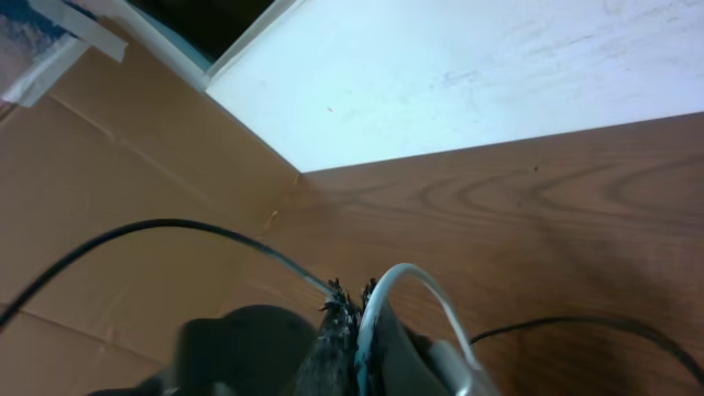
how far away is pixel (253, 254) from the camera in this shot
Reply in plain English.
The distance from the camera to pixel (253, 254) is 96.0 cm.
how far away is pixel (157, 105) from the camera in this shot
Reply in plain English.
The distance from the camera to pixel (157, 105) is 84.6 cm.
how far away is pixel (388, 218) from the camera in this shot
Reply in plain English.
The distance from the camera to pixel (388, 218) is 65.7 cm.
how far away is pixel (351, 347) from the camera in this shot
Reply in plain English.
The distance from the camera to pixel (351, 347) is 7.0 cm.
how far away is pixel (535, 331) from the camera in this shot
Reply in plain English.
The distance from the camera to pixel (535, 331) is 37.5 cm.
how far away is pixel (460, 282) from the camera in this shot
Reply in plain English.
The distance from the camera to pixel (460, 282) is 47.4 cm.
